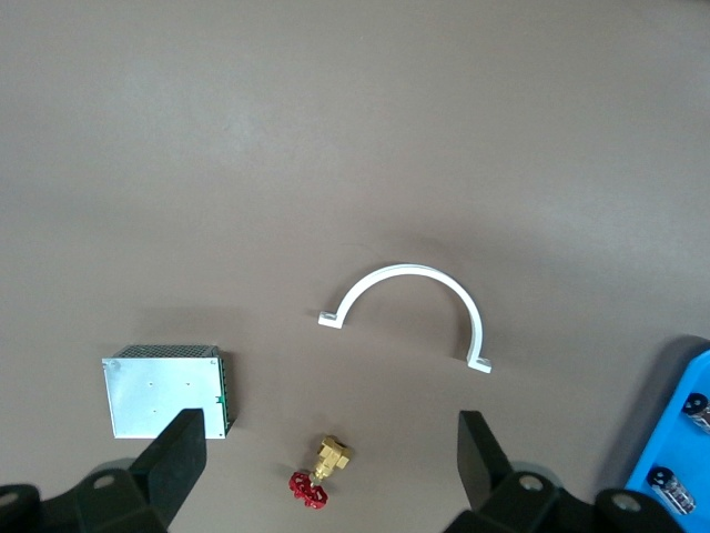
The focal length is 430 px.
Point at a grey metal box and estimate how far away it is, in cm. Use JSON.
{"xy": [153, 382], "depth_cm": 47.3}
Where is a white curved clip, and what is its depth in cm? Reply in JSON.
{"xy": [328, 319], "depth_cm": 46.8}
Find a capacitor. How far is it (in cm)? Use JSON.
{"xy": [661, 478], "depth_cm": 50.2}
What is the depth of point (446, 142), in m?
0.453
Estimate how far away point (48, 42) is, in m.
0.440
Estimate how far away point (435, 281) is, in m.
0.482
